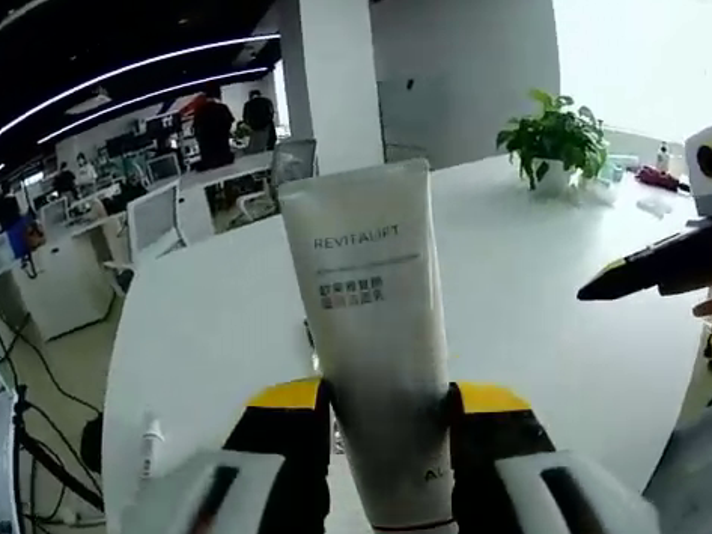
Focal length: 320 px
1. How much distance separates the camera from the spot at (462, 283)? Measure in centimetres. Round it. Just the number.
57
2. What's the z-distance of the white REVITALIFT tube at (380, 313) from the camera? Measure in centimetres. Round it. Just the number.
10
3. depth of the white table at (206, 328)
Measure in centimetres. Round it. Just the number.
56
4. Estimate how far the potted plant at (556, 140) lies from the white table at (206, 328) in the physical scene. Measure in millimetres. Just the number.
1058
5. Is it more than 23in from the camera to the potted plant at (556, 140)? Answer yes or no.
yes
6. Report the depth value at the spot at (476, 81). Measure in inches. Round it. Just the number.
94
